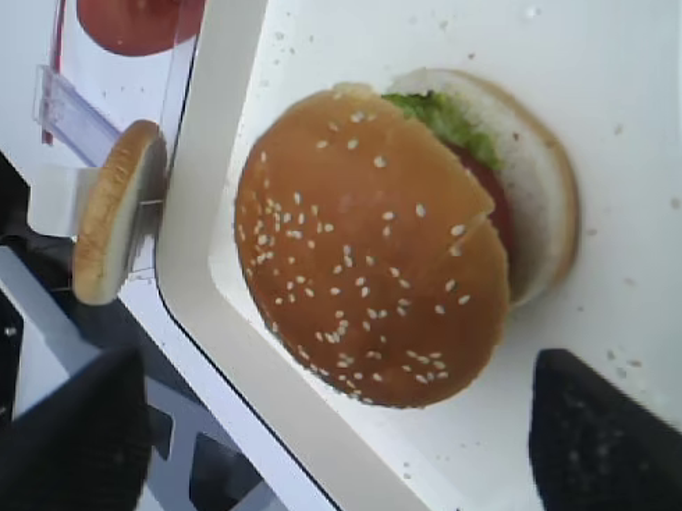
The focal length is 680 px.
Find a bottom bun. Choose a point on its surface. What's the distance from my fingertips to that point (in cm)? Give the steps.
Where the fingertips would meet: pixel (339, 401), depth ≈ 11.9 cm
Bottom bun: pixel (536, 174), depth ≈ 19.1 cm
Ahead = object depth - fingertip depth = 19.1 - 11.9 = 7.2 cm
Right of the fingertips ≈ 5.5 cm
Down from the fingertips ≈ -4.4 cm
Distance = √(ahead² + right² + down²) = √(7.2² + 5.5² + (-4.4)²) = 10.1 cm
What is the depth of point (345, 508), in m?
0.254
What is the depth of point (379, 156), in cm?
16.2
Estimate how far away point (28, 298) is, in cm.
46.2
